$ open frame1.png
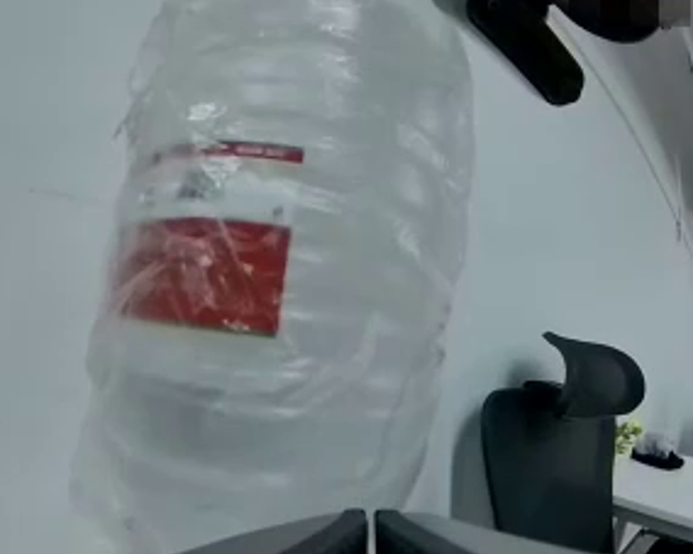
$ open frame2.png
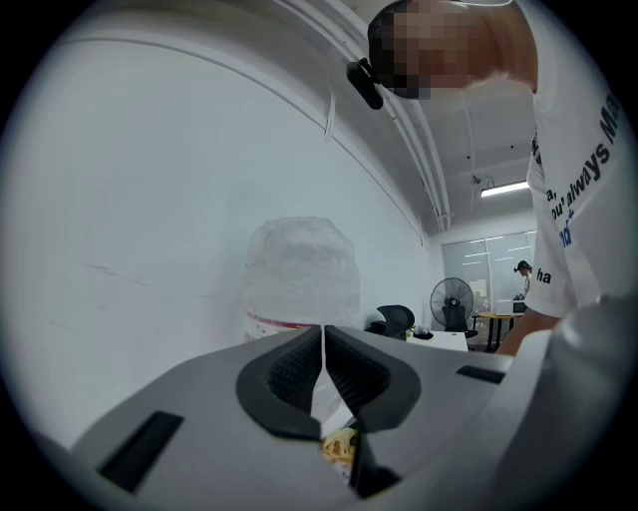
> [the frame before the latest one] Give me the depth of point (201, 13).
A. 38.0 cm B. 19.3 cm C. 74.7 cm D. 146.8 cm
B. 19.3 cm
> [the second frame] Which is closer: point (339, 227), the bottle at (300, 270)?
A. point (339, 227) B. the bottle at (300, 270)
B. the bottle at (300, 270)
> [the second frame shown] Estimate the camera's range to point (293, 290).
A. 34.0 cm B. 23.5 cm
B. 23.5 cm
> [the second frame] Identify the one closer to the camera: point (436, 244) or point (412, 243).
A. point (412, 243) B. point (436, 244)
A. point (412, 243)
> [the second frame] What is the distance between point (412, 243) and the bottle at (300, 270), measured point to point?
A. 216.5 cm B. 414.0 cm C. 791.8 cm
A. 216.5 cm
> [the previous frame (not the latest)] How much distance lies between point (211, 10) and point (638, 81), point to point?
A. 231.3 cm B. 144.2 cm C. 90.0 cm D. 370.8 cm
A. 231.3 cm
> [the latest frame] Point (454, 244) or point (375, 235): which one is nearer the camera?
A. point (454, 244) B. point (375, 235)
B. point (375, 235)
